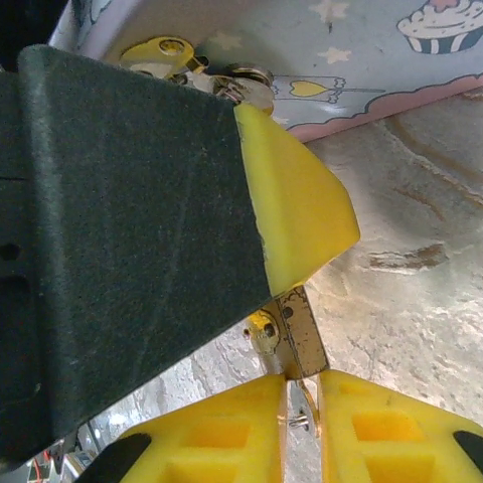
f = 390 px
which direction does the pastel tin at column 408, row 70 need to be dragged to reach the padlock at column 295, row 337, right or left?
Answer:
left
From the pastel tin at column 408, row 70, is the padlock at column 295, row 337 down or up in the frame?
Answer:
down
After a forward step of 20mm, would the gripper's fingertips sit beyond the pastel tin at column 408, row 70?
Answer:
no
